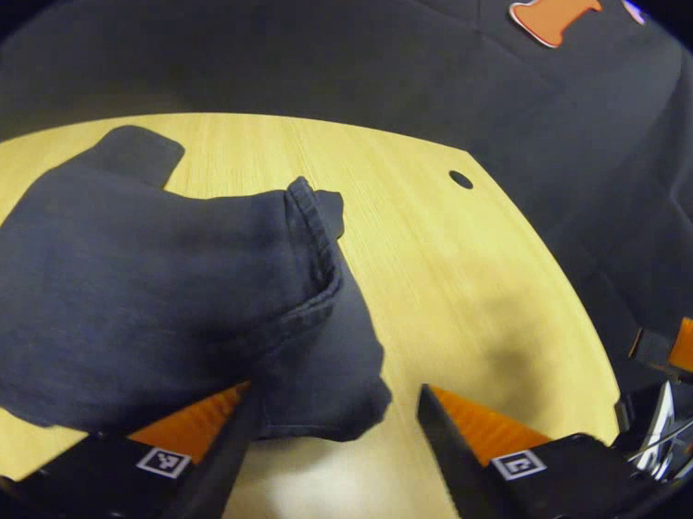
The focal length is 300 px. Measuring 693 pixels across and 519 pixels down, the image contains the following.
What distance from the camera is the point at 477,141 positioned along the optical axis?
26.64 inches

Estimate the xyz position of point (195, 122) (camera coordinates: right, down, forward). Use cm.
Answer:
(-24.3, -25.7, 38.9)

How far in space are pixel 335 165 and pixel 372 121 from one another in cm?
20.4

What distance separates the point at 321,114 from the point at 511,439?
0.575 m

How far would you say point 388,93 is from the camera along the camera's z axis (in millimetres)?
476

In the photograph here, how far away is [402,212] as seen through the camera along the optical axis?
1.317 ft

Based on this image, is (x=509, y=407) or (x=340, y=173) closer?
(x=509, y=407)

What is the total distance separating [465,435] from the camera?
0.286 feet

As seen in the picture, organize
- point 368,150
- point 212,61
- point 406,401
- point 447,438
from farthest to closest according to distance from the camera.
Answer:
1. point 368,150
2. point 212,61
3. point 406,401
4. point 447,438

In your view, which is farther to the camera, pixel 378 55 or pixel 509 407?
pixel 378 55

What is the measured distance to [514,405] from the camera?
25.3cm

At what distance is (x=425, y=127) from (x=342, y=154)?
0.273m

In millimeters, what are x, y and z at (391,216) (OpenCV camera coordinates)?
(60, -64, 387)

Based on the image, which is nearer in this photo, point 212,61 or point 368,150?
point 212,61

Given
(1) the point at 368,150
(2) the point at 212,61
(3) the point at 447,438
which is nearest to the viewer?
(3) the point at 447,438

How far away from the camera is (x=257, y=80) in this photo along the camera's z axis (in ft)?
1.244

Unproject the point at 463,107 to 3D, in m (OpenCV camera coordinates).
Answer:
(0.263, -0.387, 0.546)

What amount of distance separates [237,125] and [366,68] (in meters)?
0.243

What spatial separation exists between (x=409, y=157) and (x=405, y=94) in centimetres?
14.8

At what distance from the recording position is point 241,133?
1.348 feet

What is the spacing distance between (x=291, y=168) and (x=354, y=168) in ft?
0.331

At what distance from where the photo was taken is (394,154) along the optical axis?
51.1 cm

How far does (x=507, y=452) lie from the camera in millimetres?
69
